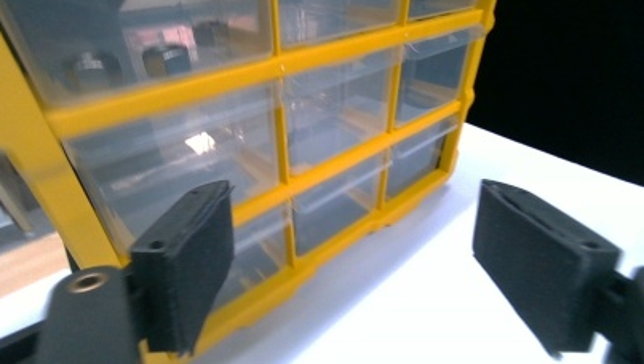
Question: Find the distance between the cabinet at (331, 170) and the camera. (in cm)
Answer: 28.6 centimetres

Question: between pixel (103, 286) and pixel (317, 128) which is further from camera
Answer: Pixel (317, 128)

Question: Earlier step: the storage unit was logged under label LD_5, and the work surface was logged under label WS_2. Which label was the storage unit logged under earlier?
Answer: LD_5

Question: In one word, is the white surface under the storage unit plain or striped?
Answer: Plain

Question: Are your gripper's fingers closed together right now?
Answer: No, they're apart.

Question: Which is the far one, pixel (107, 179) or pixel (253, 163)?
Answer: Pixel (253, 163)

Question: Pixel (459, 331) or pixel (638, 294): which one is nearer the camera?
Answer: Pixel (638, 294)

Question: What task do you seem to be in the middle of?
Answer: I seem to be reaching toward a small storage cabinet, perhaps to open a drawer or handle what's inside.

